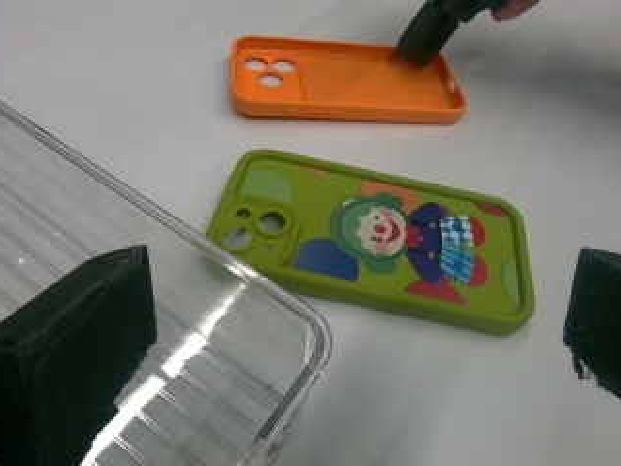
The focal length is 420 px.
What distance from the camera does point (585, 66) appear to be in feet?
1.126

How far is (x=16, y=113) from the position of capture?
0.801 feet

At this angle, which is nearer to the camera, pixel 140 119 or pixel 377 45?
pixel 140 119

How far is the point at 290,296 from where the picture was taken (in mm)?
188

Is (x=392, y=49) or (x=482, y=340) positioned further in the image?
(x=392, y=49)

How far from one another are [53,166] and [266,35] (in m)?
0.165

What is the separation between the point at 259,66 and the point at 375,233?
16.0 centimetres

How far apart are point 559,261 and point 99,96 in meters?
0.282

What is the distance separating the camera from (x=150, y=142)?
240mm

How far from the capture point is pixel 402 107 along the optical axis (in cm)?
26.5

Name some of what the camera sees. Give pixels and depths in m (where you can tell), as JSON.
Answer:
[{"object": "orange case", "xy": [338, 80], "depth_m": 0.291}, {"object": "green case", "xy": [377, 237], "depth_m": 0.199}, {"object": "clear tray", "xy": [57, 241]}]

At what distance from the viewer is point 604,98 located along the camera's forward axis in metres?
0.317

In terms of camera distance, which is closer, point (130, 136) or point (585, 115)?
point (130, 136)

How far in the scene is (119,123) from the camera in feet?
0.811

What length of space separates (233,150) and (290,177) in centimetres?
4.5

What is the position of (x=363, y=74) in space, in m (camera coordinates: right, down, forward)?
(0.038, -0.113, 0.298)

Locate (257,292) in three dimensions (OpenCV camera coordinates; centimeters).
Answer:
(-2.4, 2.6, 18.9)

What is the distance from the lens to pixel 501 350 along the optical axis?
182mm
